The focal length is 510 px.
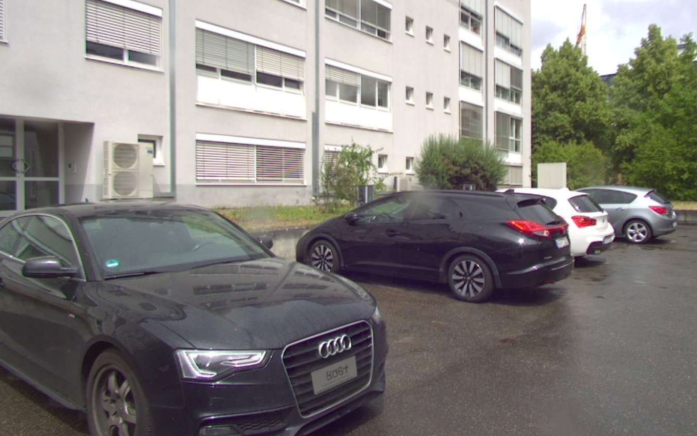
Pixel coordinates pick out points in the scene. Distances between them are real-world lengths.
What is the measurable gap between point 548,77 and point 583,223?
36.7 metres

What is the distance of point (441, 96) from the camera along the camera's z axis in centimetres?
2468

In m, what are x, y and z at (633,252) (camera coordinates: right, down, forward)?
(6.19, 0.75, 10.74)

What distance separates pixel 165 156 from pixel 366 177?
6.06 meters

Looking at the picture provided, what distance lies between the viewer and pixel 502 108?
30529 mm

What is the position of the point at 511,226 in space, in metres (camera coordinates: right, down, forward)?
(2.04, 0.11, 6.29)

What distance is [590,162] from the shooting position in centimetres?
2703

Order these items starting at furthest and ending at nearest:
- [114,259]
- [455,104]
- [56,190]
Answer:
[455,104] > [56,190] > [114,259]

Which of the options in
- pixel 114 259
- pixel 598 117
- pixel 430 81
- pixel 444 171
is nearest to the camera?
pixel 114 259

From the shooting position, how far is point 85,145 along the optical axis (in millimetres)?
12708

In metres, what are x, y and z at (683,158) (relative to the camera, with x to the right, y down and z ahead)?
(16.12, -2.78, 23.33)

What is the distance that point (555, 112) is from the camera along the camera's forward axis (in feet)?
132

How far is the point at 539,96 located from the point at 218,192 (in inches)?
1365

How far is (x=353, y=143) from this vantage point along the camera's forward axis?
19.7 metres

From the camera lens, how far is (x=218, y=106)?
1514cm

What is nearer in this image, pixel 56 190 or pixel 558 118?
pixel 56 190

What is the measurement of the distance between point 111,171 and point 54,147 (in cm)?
279

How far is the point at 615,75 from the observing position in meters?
48.5

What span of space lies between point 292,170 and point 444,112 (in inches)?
341

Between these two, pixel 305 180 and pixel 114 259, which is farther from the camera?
pixel 305 180

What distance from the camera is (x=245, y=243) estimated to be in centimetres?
448

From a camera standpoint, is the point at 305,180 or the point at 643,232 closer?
the point at 643,232

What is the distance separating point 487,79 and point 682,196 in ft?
38.6
